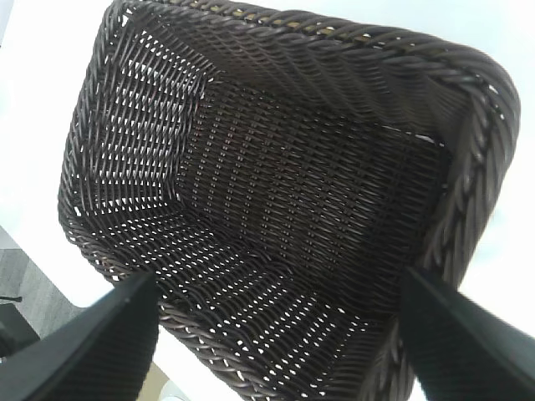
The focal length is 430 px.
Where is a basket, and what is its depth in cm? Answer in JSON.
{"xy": [270, 159], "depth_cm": 35.2}
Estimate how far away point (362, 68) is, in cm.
21.1
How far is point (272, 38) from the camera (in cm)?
23.1
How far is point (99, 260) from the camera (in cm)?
30.5
